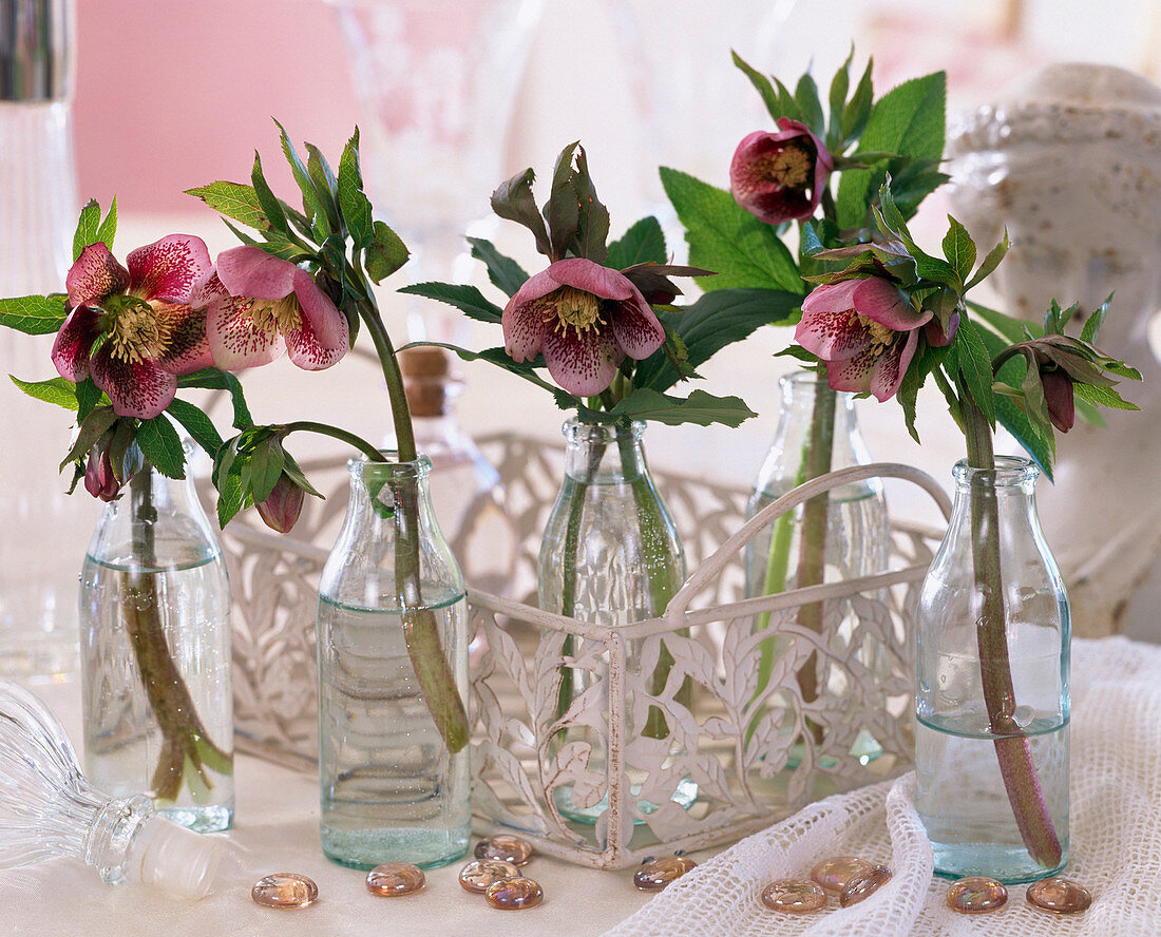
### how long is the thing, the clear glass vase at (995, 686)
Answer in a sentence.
It's about 15.7 cm long.

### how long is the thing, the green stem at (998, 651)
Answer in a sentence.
It's about 17.7 cm long.

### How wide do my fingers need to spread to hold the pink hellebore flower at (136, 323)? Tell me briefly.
6.6 cm or so.

